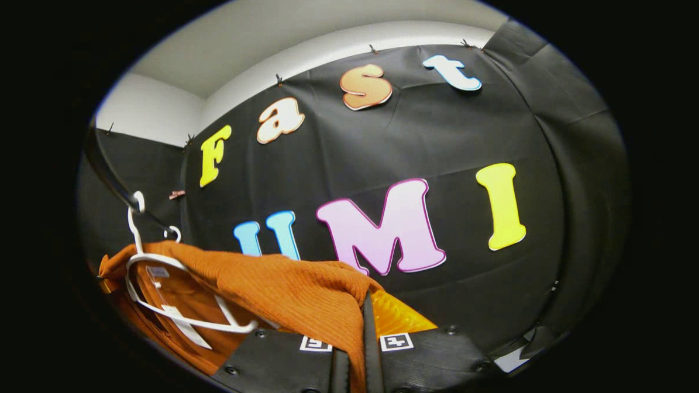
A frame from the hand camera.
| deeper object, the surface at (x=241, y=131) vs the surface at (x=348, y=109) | The surface at (x=241, y=131) |
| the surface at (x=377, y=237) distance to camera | 51.3 cm |
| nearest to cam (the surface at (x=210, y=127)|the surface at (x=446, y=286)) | The surface at (x=446, y=286) |
